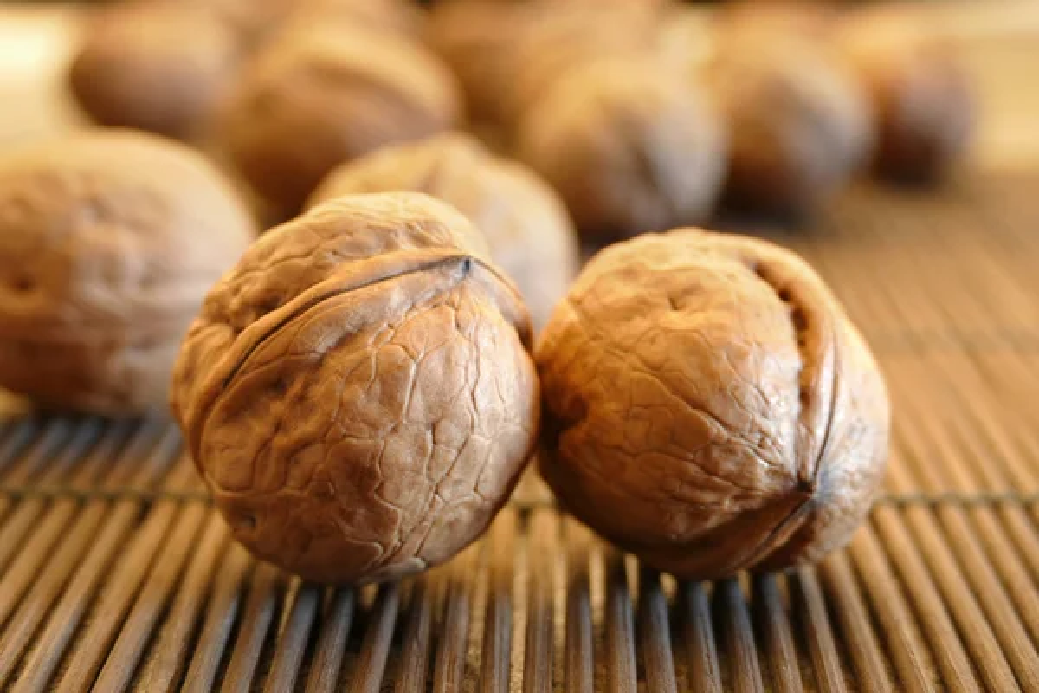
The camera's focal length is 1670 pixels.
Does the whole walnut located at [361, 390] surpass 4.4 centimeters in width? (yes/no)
no
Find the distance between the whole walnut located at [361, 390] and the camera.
14.8 centimeters
